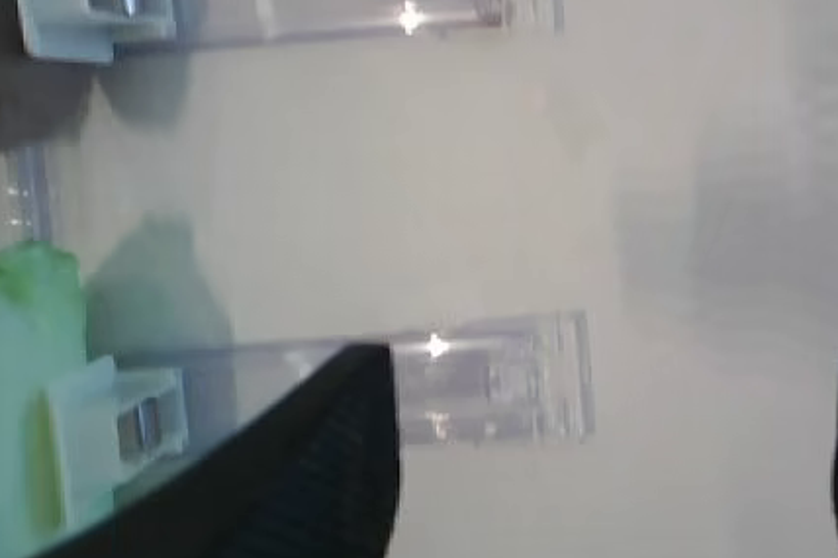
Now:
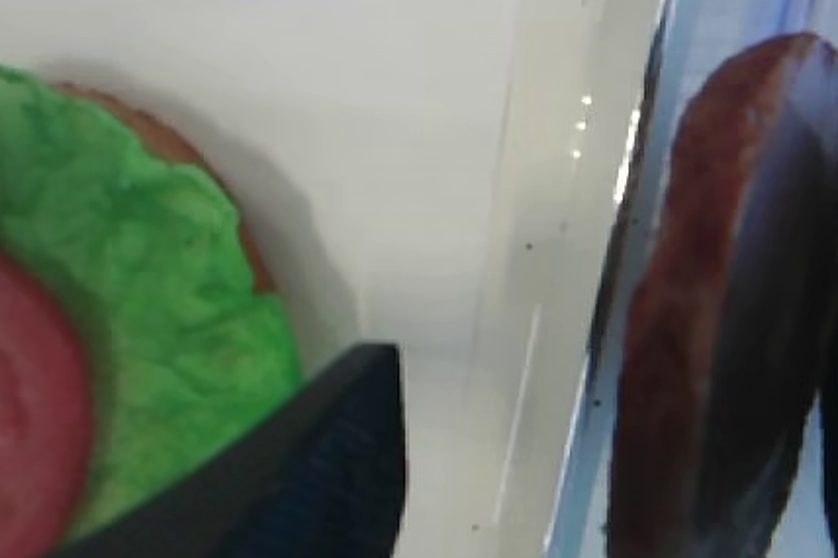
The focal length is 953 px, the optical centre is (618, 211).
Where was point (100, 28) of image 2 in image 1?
out of view
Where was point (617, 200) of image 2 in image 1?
out of view
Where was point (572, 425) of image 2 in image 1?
out of view
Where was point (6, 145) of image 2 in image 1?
out of view
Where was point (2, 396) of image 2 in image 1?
out of view
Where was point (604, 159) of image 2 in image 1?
out of view
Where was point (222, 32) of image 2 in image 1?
out of view
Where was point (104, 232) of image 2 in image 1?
out of view
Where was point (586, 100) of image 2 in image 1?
out of view
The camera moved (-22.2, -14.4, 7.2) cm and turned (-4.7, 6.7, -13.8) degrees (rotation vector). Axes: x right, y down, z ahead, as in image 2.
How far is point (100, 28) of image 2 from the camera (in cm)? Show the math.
Same point in image 1: out of view, so can't triangulate
Depth ≈ 18.2 cm
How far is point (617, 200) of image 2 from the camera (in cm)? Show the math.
Same point in image 1: out of view, so can't triangulate
Depth ≈ 19.2 cm
